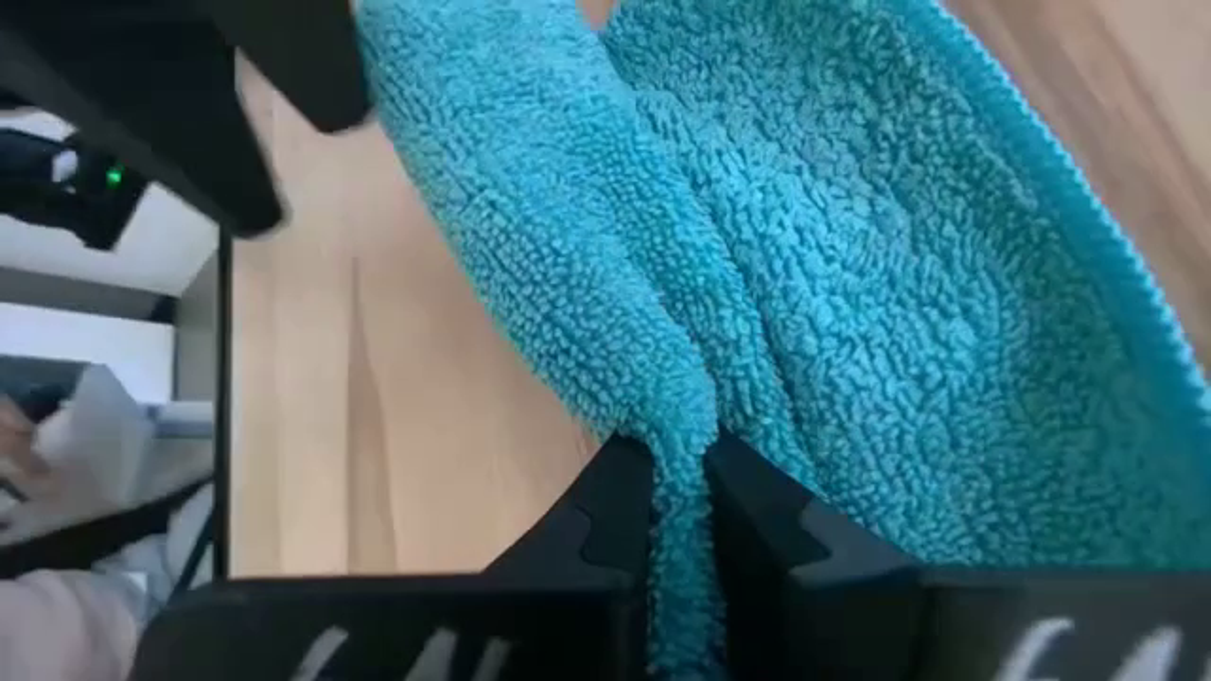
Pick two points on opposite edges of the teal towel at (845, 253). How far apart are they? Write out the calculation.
Real size ≈ 8.2 cm
Opposite edges: (559, 394), (1063, 146)
Size in the image = √((1063 - 559)² + (394 - 146)²) = 562 px
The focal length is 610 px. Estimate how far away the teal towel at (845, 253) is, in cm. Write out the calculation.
Distance = focal length · real size / size in the image = 610 · 8.2 / 562 = 8.9 cm
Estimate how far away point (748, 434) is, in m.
0.10
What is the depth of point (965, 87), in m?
0.09
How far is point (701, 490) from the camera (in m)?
0.09
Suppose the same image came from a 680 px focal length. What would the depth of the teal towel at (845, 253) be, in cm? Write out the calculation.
Distance = focal length · real size / size in the image = 680 · 8.2 / 562 = 9.9 cm
